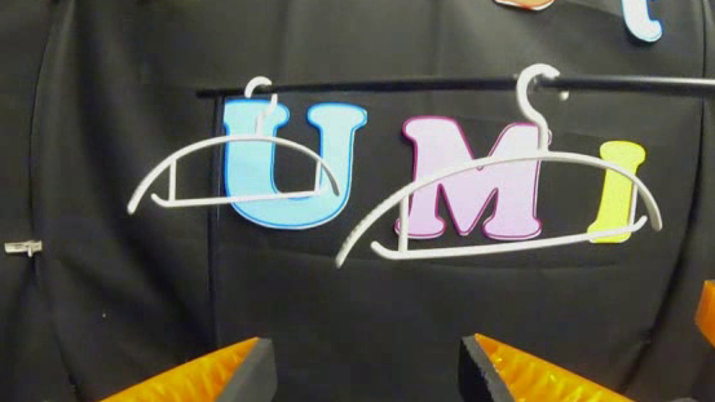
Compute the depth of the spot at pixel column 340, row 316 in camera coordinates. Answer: 91.6 cm or so.
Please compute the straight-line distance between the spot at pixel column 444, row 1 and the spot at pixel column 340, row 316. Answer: Approximately 87.4 cm.
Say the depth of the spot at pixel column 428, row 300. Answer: 91.6 cm, roughly.
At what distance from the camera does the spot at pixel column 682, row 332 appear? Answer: About 92.4 cm.
